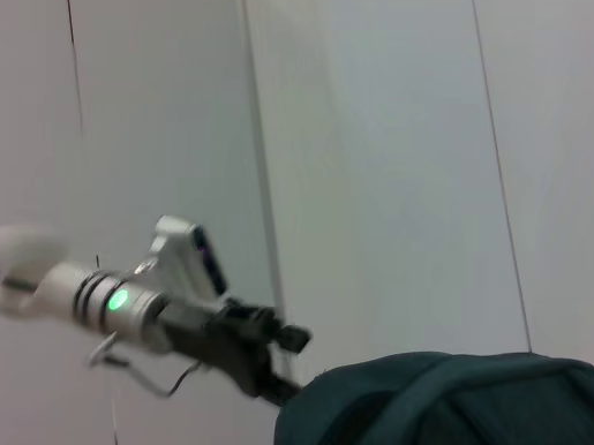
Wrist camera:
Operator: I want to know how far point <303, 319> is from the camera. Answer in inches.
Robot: The depth is 54.6 in.
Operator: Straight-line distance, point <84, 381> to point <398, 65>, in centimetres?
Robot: Roughly 90.2 cm.
